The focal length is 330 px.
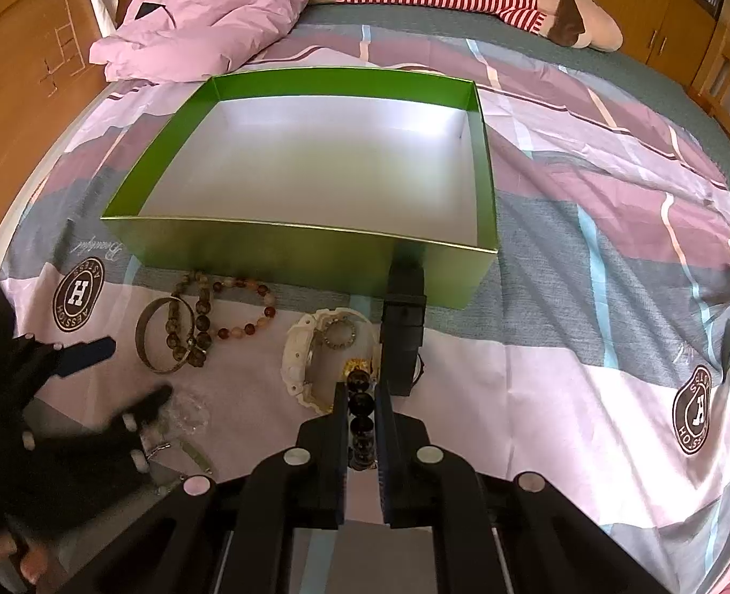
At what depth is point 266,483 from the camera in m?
0.064

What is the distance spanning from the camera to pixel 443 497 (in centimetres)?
5.9

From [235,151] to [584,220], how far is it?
339 millimetres

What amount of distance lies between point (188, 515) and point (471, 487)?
0.203 feet

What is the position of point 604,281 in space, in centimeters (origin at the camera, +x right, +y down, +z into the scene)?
(20.7, -1.6, 23.1)

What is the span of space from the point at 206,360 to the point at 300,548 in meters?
0.141

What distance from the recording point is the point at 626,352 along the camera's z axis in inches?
8.00

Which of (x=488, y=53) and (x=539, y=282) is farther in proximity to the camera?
(x=488, y=53)

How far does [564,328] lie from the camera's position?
214 millimetres

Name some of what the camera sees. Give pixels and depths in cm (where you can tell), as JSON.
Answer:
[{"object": "pink pillow", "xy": [218, 13]}, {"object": "silver bangle", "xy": [153, 338]}, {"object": "black bead bracelet", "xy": [360, 421]}, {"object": "white watch", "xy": [308, 357], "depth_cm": 18.2}, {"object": "open green box", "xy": [315, 175], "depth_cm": 28.2}, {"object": "black watch", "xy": [403, 329], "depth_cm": 15.6}]

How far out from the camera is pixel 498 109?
336 mm

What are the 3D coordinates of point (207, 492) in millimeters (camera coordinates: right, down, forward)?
(-36, 44, 59)

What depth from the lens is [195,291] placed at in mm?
233

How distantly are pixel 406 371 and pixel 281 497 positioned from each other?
0.113 m

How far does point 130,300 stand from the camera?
0.756 ft

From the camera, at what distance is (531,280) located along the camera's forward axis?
0.764ft

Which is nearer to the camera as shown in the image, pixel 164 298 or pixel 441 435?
pixel 441 435

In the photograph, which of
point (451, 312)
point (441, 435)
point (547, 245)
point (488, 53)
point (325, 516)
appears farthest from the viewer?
point (488, 53)
